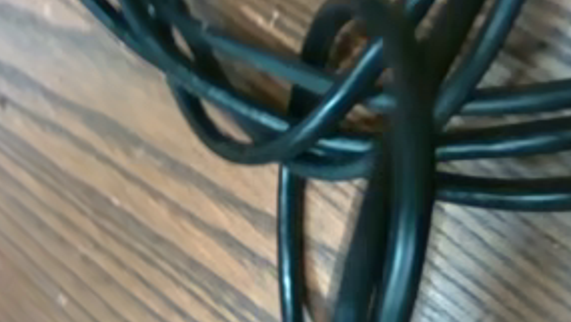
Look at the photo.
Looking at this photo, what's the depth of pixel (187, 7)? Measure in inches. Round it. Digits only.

6

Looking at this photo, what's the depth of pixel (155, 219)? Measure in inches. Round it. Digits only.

7

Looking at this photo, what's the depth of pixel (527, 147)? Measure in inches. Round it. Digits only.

4

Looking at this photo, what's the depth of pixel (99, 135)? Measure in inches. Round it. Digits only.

7

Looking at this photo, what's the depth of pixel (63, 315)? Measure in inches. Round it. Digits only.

8

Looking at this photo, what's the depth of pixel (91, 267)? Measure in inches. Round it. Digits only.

7

